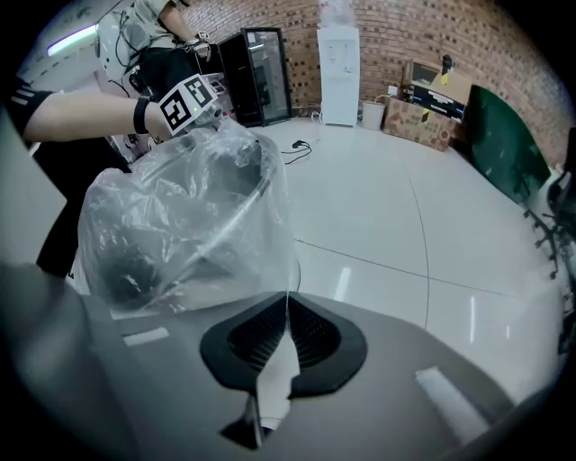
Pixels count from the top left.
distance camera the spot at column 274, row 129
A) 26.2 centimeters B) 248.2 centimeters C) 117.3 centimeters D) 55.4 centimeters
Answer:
C
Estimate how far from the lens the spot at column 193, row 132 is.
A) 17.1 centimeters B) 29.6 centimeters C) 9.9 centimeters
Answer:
A
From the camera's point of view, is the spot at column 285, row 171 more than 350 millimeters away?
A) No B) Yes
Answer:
B
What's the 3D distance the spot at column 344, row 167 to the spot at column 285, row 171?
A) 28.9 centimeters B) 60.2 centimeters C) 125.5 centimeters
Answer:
A
